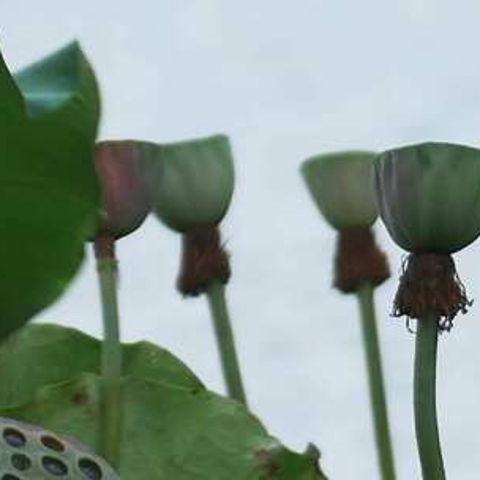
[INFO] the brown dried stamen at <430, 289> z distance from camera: 5.2 ft
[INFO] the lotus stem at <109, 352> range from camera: 5.7 ft
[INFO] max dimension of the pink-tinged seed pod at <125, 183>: 0.2 ft
